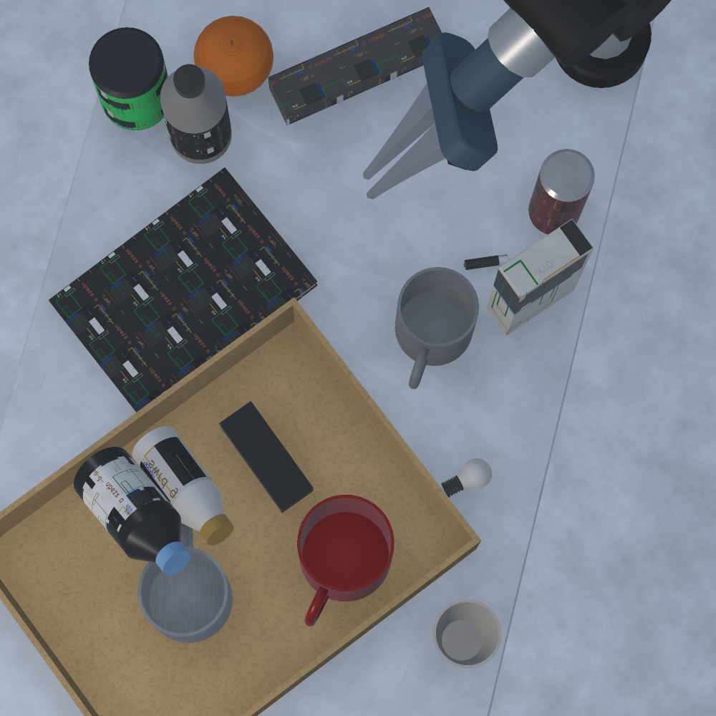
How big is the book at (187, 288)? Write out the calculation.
Physical size ≈ 22.5 cm
Edge pixels: (94, 359), (272, 225)
Size in pixels = √((272 - 94)² + (359 - 225)²) = 223 px
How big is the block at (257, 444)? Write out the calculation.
Physical size ≈ 10.9 cm
Edge pixels: (234, 412), (298, 501)
Size in pixels = √((298 - 234)² + (501 - 412)²) = 110 px
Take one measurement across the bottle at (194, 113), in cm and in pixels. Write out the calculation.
Physical size ≈ 6.2 cm
Edge pixels: (164, 120), (227, 107)
Size in pixels = √((227 - 164)² + (120 - 107)²) = 64 px
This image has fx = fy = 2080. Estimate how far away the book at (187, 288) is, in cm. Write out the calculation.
Distance = focal length · physical size / size in pixels = 2080 · 22.5 / 223 = 209.9 cm
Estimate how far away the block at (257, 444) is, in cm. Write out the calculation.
Distance = focal length · physical size / size in pixels = 2080 · 10.9 / 110 = 206.1 cm
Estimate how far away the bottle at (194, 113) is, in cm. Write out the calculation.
Distance = focal length · physical size / size in pixels = 2080 · 6.2 / 64 = 201.5 cm
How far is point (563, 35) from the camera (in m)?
1.731
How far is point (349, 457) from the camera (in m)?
2.079
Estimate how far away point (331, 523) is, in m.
2.061
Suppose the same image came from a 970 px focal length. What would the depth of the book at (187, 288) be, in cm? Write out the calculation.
Distance = focal length · physical size / size in pixels = 970 · 22.5 / 223 = 97.9 cm
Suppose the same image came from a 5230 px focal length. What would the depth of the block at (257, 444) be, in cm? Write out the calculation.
Distance = focal length · physical size / size in pixels = 5230 · 10.9 / 110 = 518.2 cm
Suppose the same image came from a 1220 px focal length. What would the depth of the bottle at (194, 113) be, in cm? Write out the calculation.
Distance = focal length · physical size / size in pixels = 1220 · 6.2 / 64 = 118.2 cm
